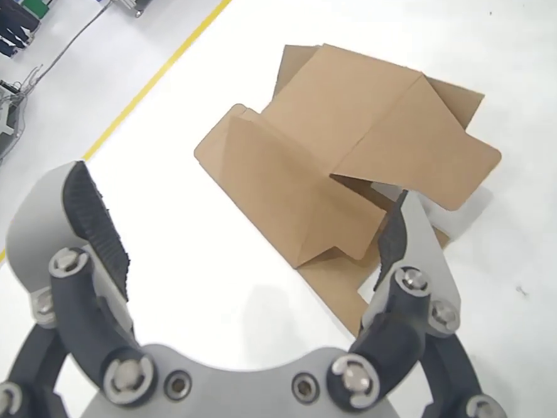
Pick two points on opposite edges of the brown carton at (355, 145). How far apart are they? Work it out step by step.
Real size ≈ 14.2 cm
Opposite edges: (272, 244), (418, 72)
Size in the image = √((418 − 272)² + (244 − 72)²) = 226 px
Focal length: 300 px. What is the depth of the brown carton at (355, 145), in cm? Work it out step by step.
Depth = focal length × real size / size in the image = 300 × 14.2 / 226 = 18.8 cm
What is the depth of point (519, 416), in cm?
12.1
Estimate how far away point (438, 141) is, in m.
0.152
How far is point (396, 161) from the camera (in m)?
0.157
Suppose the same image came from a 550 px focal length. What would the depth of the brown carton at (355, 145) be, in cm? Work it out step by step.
Depth = focal length × real size / size in the image = 550 × 14.2 / 226 = 34.6 cm
